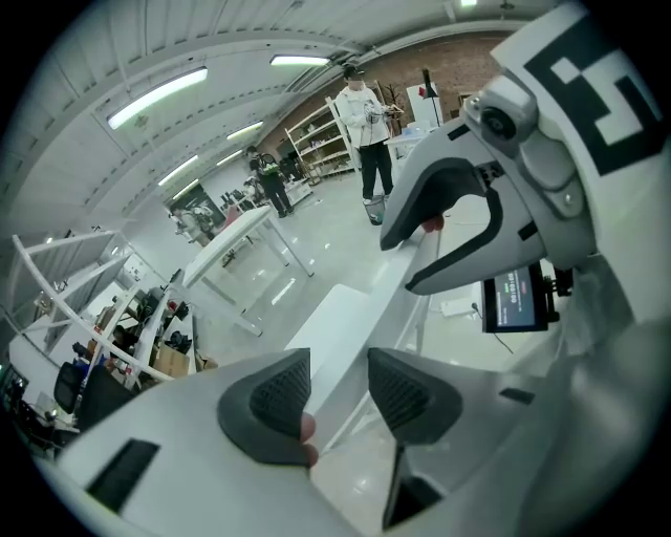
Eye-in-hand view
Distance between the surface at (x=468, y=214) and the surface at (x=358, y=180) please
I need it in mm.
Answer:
2592 mm.
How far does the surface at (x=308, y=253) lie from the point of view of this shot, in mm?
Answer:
1915 mm.
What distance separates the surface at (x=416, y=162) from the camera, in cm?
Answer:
8.8 cm.
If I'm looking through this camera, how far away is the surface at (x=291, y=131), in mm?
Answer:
4092 mm.
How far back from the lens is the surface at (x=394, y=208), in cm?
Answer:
11.1 cm.
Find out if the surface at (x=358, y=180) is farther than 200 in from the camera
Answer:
No.
